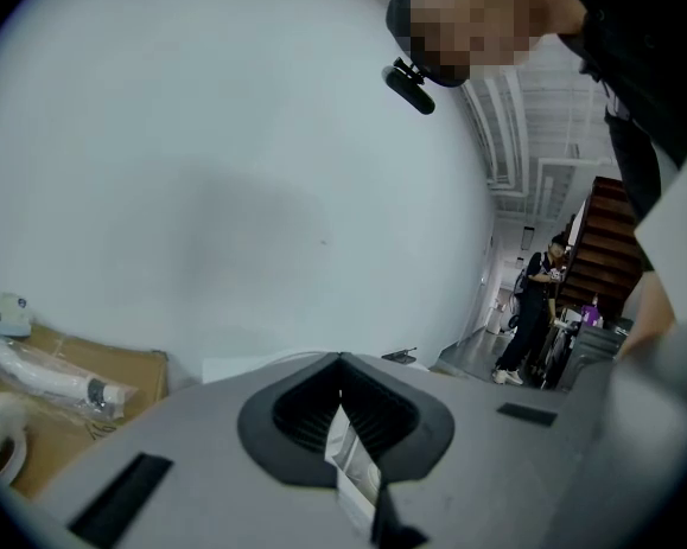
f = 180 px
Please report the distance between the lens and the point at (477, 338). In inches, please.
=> Roughly 126.4 inches.
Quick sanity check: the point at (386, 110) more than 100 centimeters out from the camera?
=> No
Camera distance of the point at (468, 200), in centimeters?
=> Around 138.3 centimeters.
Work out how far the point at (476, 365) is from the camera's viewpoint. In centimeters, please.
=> Its depth is about 183.3 centimeters.
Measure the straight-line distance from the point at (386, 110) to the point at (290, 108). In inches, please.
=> It's about 18.0 inches.
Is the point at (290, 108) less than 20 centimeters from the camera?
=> No
